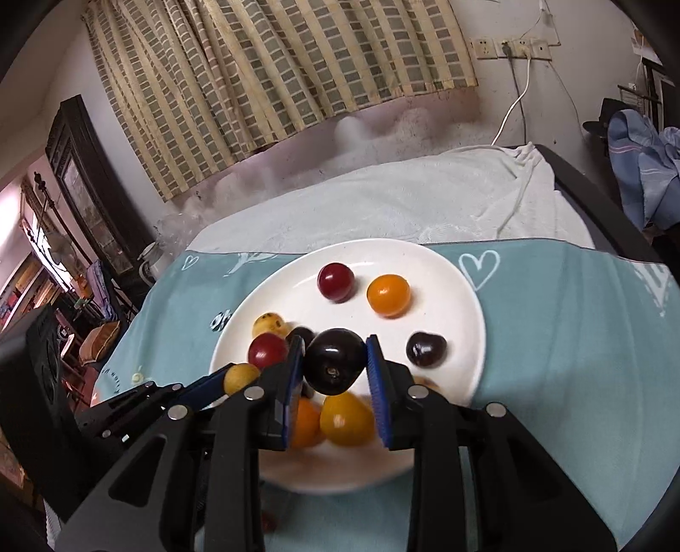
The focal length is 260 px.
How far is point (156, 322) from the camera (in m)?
0.405
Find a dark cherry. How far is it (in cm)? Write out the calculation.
Position in the image: (334, 361)
Endpoints: (310, 343), (357, 378)
Apparent size = sqrt((357 - 310)^2 + (378 - 343)^2) = 59 px
Actual size ≈ 2.6 cm
Depth = focal length * actual size / apparent size = 260 * 2.6 / 59 = 11.5 cm
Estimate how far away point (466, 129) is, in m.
0.763
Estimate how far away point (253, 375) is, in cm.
15.1
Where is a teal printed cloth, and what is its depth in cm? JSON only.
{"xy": [552, 339], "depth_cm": 13.8}
